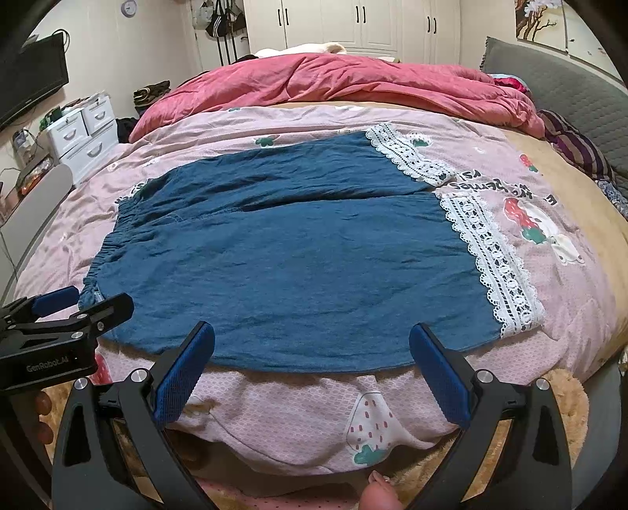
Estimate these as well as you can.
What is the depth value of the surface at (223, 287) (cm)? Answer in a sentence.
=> The surface at (223, 287) sits about 20.6 centimetres away.
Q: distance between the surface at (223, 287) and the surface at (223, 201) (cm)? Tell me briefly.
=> Roughly 13.2 centimetres in a straight line.
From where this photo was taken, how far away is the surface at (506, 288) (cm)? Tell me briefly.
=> Close to 17.4 centimetres.
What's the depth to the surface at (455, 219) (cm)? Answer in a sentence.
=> It's 24.6 centimetres away.
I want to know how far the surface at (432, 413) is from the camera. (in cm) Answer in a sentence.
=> The camera is 14.1 centimetres from the surface at (432, 413).
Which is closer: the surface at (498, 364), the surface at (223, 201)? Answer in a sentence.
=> The surface at (498, 364) is closer to the camera.
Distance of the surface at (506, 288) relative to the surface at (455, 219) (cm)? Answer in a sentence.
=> I get 10.5 centimetres.
